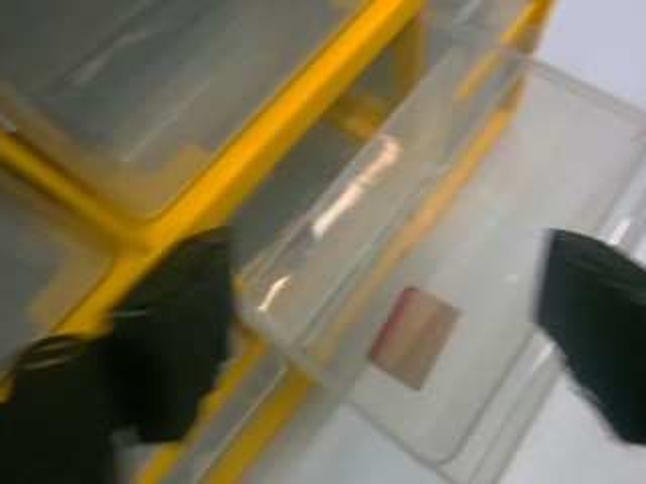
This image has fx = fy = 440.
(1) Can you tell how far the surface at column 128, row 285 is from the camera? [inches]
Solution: About 4 inches.
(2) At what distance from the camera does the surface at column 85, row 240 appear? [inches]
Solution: About 4 inches.
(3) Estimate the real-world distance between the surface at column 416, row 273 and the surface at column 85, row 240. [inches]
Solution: About 10 inches.
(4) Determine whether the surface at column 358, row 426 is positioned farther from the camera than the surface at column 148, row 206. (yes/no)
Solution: Yes.
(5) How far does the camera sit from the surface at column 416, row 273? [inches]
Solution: About 12 inches.
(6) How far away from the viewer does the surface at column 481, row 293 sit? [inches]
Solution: About 12 inches.
